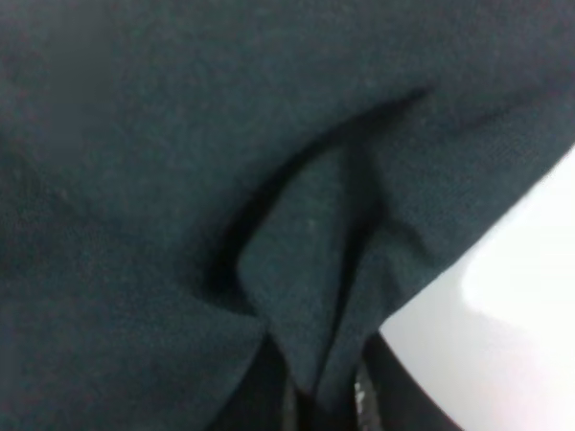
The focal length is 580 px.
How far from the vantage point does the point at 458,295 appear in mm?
143

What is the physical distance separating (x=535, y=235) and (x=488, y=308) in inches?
0.84

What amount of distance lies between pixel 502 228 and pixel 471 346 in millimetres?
32

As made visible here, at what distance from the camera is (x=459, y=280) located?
0.142m

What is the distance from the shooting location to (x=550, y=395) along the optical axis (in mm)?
151

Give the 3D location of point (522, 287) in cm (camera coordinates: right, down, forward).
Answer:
(5.7, 1.8, 14.2)

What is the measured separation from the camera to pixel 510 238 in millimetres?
138

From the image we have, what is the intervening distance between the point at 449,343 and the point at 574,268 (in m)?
0.035

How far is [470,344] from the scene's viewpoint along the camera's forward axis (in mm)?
147

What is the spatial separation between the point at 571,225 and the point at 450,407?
0.055 metres

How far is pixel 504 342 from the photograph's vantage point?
147mm

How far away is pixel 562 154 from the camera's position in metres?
0.131

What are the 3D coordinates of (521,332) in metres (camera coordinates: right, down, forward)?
(0.058, 0.029, 0.146)

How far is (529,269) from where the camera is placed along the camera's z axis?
0.141 meters

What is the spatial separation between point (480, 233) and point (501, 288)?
0.055ft

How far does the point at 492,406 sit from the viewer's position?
0.152m

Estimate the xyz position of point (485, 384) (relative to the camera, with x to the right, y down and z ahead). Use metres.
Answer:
(0.051, 0.043, 0.150)
